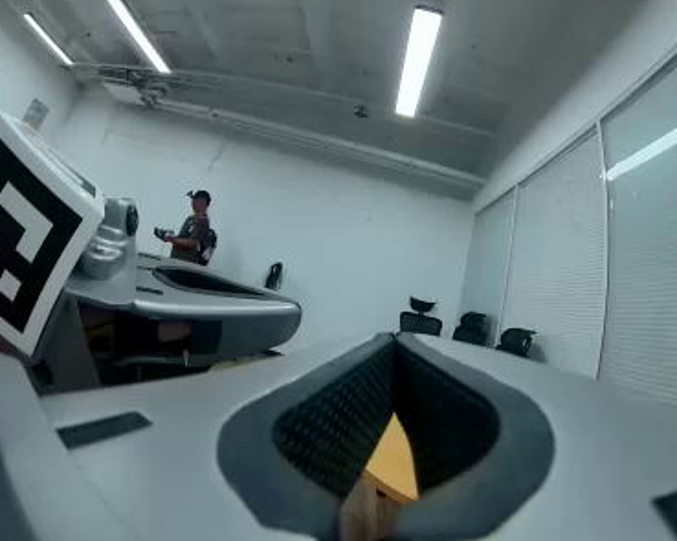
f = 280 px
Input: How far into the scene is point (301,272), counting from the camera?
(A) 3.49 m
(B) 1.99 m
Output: A
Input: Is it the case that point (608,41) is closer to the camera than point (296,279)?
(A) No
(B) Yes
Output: B
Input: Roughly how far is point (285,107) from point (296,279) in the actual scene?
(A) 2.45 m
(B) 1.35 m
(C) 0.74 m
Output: A
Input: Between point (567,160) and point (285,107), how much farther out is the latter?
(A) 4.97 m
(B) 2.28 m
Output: B
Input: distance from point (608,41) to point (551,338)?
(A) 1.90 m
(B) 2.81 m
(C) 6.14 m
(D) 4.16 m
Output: A
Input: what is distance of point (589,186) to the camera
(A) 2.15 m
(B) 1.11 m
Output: B
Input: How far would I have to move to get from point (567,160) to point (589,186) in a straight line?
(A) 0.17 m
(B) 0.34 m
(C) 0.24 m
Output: B
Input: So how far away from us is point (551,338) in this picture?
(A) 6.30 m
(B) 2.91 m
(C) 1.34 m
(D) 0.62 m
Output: C
